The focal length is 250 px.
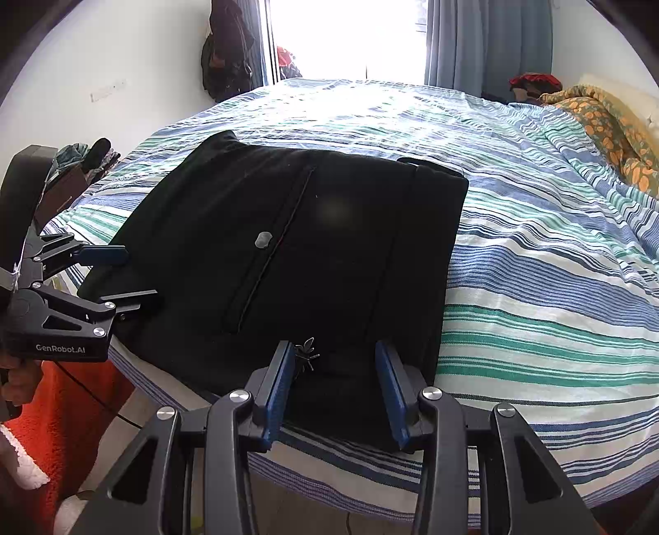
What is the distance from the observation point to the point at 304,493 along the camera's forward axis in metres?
0.092

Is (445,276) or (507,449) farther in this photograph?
(445,276)

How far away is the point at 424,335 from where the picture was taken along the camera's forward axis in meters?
0.117

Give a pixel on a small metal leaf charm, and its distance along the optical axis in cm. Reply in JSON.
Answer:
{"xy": [307, 353], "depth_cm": 12.1}

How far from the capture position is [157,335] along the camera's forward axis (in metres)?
0.140

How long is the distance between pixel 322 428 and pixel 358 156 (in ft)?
0.552

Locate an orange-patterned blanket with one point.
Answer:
(609, 127)

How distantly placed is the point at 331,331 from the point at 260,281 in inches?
1.96

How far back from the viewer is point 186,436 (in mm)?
58

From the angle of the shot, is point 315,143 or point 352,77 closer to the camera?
point 315,143

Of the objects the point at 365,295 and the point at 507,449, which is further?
the point at 365,295

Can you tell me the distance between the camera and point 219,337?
132 mm

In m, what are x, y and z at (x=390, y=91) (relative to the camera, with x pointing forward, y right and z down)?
(0.946, 0.282, -0.911)

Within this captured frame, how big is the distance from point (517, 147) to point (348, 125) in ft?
1.495

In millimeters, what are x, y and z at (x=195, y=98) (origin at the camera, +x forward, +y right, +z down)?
(1651, -1285, -1715)

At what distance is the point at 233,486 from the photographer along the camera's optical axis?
0.039 metres

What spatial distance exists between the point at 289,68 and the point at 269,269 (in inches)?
131.95

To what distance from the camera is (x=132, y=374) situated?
130mm

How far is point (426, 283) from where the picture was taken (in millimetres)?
124
